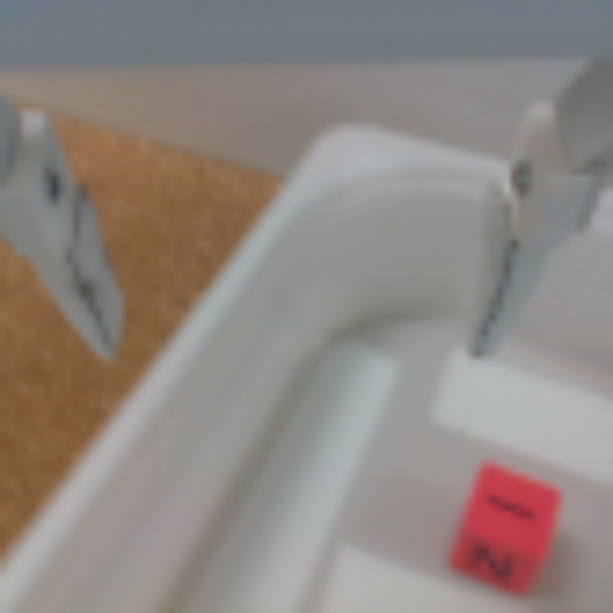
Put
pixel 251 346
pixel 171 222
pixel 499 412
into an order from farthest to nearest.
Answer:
1. pixel 171 222
2. pixel 499 412
3. pixel 251 346

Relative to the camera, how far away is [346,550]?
0.34m

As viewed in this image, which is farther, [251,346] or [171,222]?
[171,222]

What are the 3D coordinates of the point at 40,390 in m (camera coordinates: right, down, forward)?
(-0.138, 0.042, 0.389)

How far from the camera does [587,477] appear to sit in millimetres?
371

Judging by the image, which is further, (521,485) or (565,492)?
(565,492)

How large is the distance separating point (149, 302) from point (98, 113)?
18.0 centimetres

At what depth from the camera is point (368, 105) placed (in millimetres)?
554

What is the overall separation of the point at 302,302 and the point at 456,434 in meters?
0.10

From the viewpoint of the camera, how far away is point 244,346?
1.098 ft

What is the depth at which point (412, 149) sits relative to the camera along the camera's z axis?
0.37 meters

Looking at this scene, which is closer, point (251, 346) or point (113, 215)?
point (251, 346)

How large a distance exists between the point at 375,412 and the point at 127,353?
0.13m

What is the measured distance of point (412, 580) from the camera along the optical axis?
1.100 ft

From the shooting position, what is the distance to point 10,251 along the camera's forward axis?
44.8 centimetres

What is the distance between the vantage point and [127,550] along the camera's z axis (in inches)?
11.55

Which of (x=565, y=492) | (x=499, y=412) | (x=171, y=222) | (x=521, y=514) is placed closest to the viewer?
(x=521, y=514)

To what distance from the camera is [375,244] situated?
1.275ft

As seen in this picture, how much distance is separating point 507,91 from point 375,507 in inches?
13.30

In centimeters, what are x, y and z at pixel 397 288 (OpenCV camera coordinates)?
(4.5, -1.0, 41.4)

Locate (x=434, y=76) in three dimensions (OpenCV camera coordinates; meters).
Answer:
(0.086, -0.167, 0.555)

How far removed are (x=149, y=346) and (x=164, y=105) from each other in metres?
0.21

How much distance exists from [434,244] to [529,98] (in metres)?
0.22
